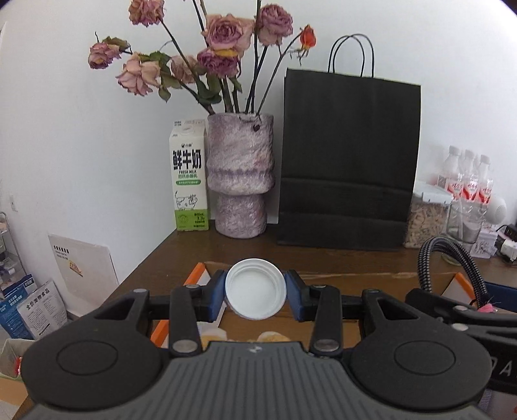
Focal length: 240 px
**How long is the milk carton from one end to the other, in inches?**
9.4 inches

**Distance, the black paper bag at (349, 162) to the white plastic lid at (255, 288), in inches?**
13.3 inches

